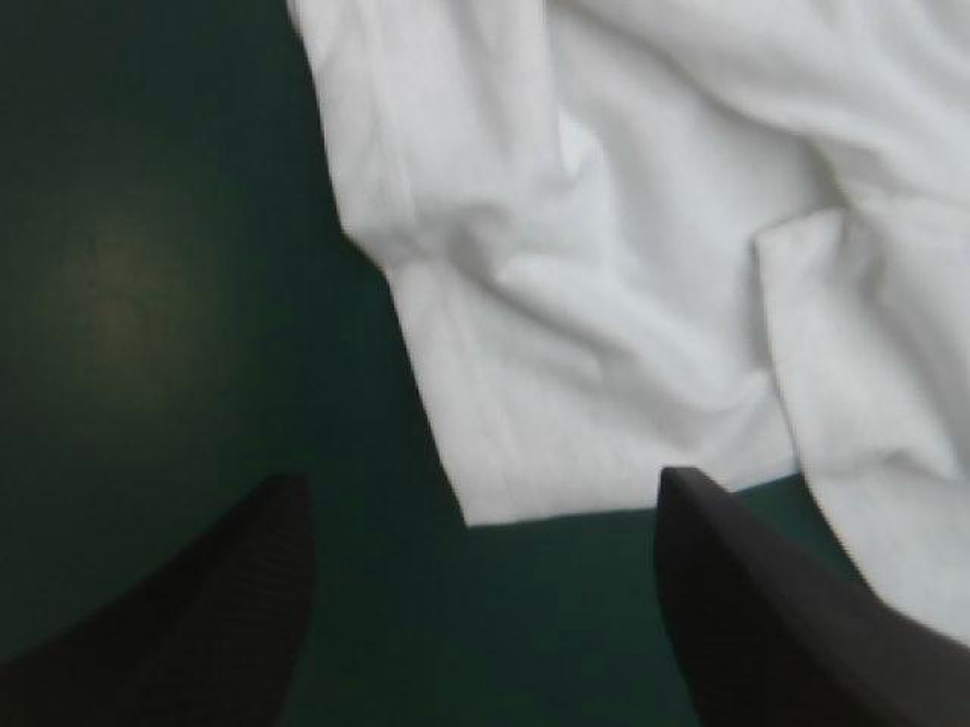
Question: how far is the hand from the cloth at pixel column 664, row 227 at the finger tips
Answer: About 5 inches

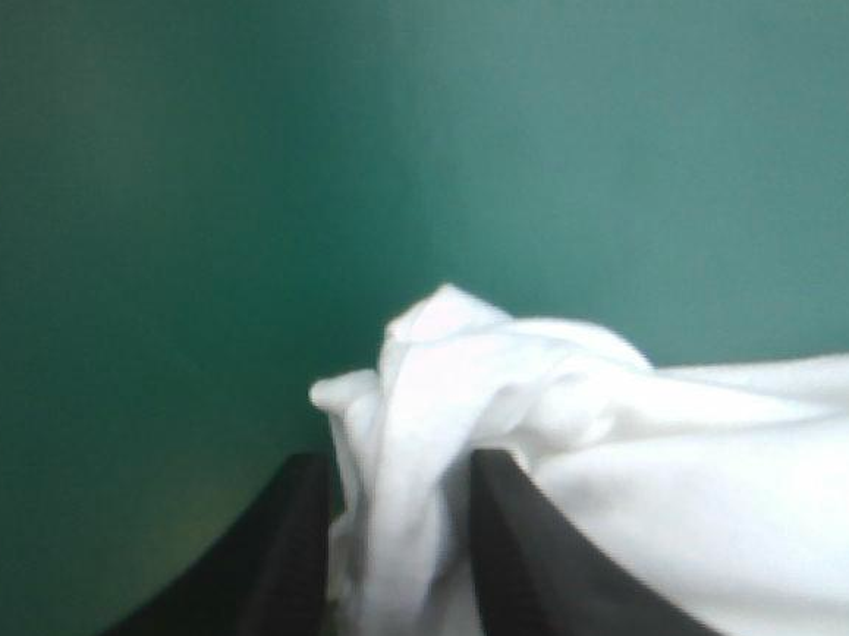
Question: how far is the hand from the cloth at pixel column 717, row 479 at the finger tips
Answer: About 2 inches

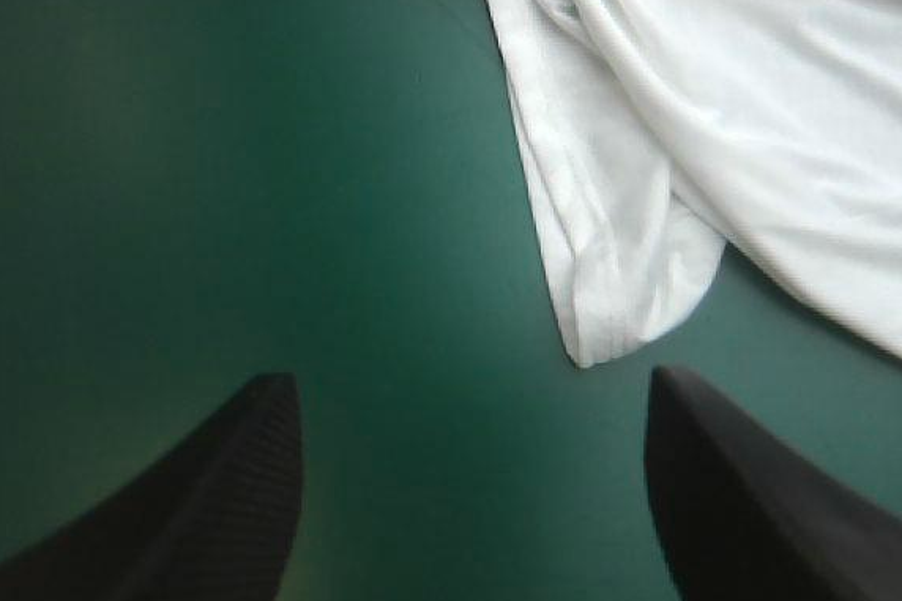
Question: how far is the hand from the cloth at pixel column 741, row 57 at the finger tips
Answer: About 12 inches

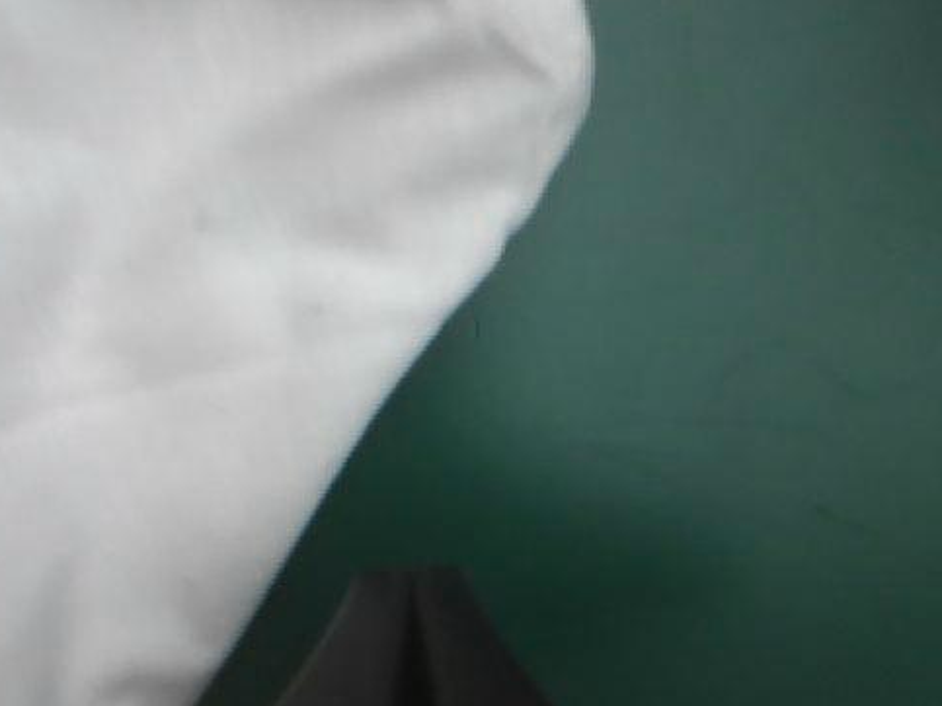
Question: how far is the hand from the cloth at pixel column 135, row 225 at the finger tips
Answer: About 3 inches

